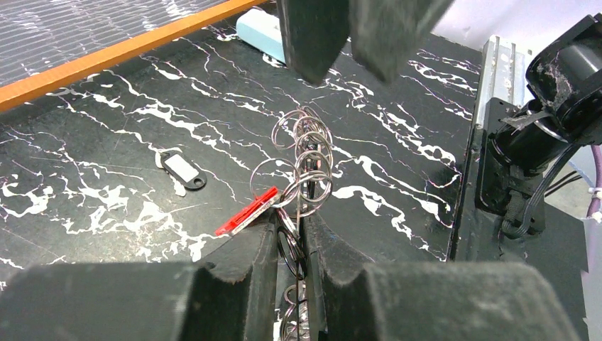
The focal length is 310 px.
Question: Where along the depth axis is point 597,194, counting from the camera?
Answer: Point 597,194 appears at a camera distance of 35 cm.

Question: If you stretched a string from point 562,217 straight to point 597,194, how long would it be?
Answer: Measured in 3D, the distance from point 562,217 to point 597,194 is 7 cm.

Question: Point 491,237 to point 188,26, how far?
Answer: Going straight from point 491,237 to point 188,26 covers 40 cm.

Question: Give the depth of point 123,110 relative to the camera.
Answer: The camera sees point 123,110 at a depth of 30 cm.

Question: Tell me the distance between the camera and point 562,217.
Answer: Looking through the camera, point 562,217 is about 33 cm away.

